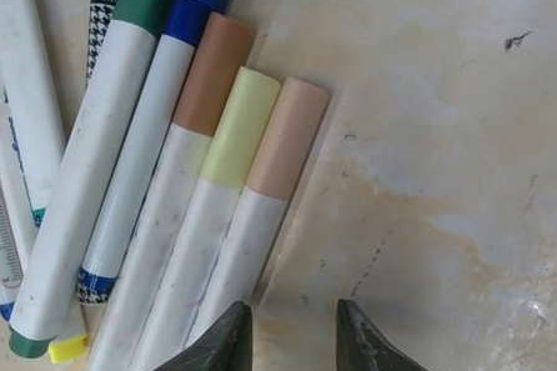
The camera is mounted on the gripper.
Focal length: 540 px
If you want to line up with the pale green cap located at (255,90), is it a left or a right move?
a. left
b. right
a
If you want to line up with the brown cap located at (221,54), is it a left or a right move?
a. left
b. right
a
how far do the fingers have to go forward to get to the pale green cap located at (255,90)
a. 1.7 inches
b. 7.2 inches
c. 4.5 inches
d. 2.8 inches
a
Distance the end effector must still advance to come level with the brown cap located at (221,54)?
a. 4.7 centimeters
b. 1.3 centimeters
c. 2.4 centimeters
a
